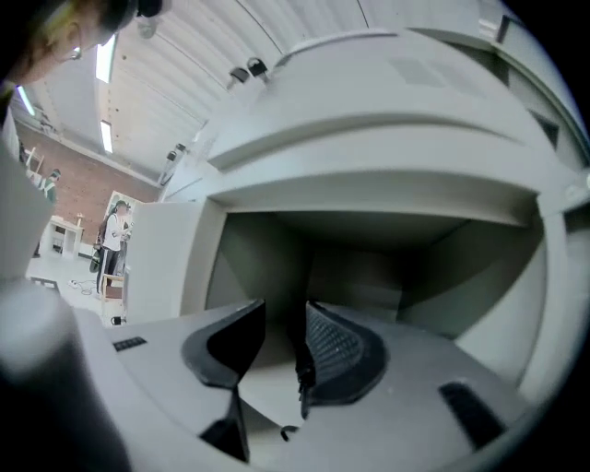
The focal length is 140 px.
Q: How far from pixel x=246, y=292 is pixel x=248, y=148, in centimeters? A rough figure will do.
A: That's roughly 21 cm.
Q: what's the gap in depth from pixel x=270, y=141 to pixel x=246, y=292
Report lengths in centimeters. A rough figure will do.
A: Around 13 cm, I think.
Q: How far is pixel x=184, y=152 located from pixel x=270, y=141, in centimeters? A rough figure will do.
A: Approximately 37 cm.
Q: Pixel x=189, y=265: less than 28 cm from camera? Answer yes or no.
A: Yes.
Q: From the camera's viewpoint, is pixel x=248, y=148 closer in than pixel x=396, y=295? Answer yes or no.
A: Yes.
Q: distance from pixel x=396, y=295 to pixel x=189, y=265, in centimeters? A rough figure will do.
A: Roughly 46 cm in a straight line.
Q: Say the depth of pixel x=184, y=152. Report lengths in centimeters. A rough figure will do.
A: Approximately 29 cm.
Q: Camera distance of pixel x=337, y=209, in centimeters? A rough figure will do.
A: Approximately 9 cm.
